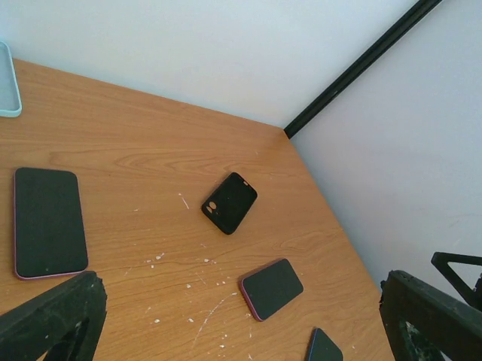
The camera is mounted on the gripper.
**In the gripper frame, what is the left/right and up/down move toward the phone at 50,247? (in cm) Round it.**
22 cm left; 14 cm down.

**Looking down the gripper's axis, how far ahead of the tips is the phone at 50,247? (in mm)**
196 mm.

